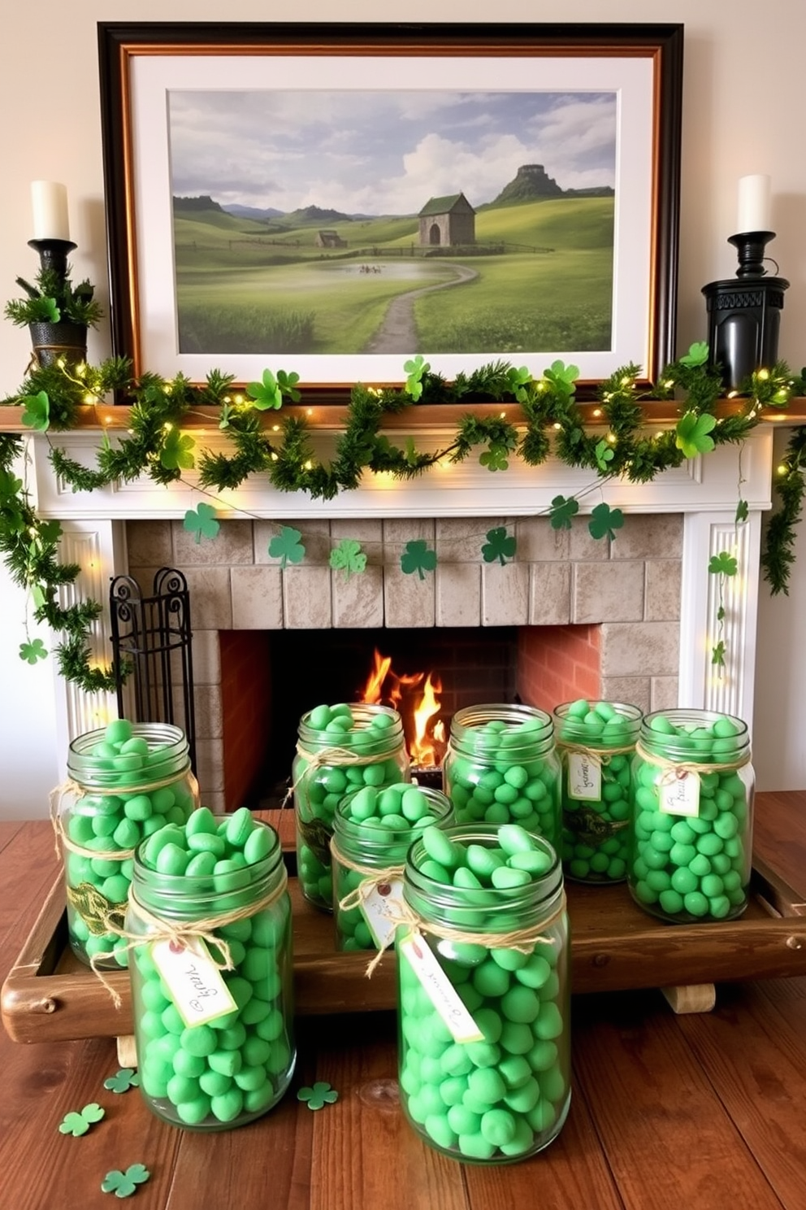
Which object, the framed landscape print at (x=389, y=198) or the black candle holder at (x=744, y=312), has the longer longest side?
the framed landscape print
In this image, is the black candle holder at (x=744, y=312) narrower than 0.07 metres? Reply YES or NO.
NO
